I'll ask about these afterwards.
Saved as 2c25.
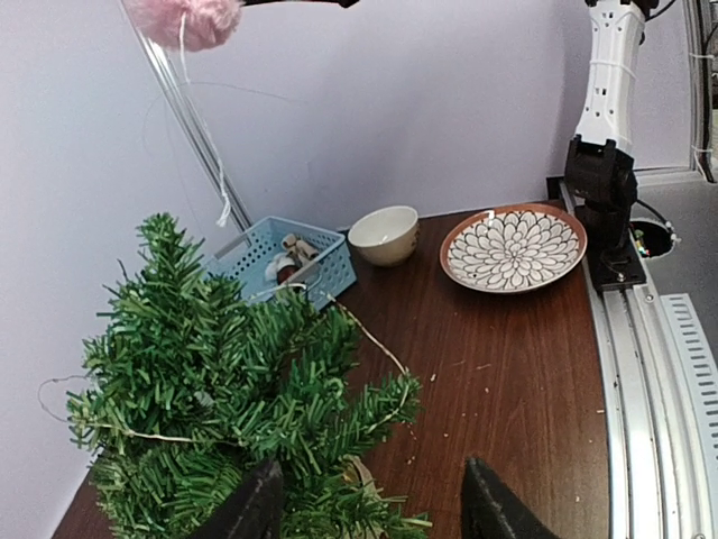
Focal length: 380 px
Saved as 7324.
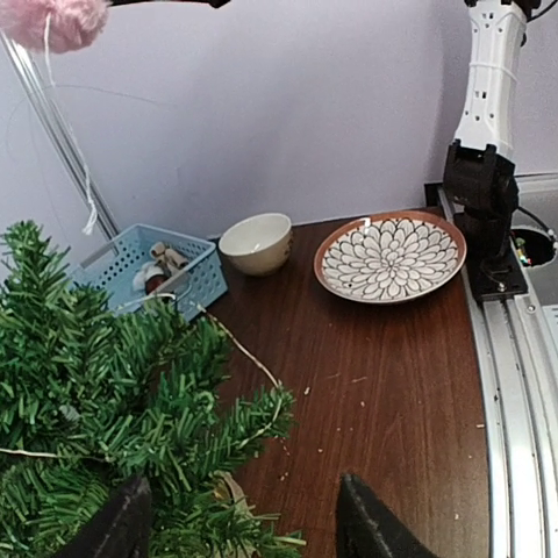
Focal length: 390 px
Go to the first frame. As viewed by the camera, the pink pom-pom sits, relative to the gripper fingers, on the left.
